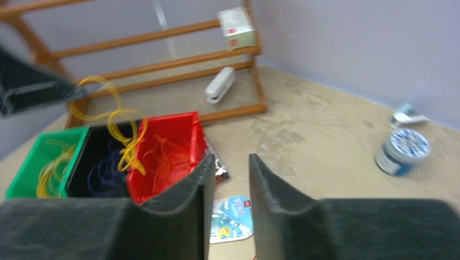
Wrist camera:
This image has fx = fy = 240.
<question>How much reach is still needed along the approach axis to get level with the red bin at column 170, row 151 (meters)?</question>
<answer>~0.214 meters</answer>
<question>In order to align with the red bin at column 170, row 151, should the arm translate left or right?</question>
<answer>left</answer>
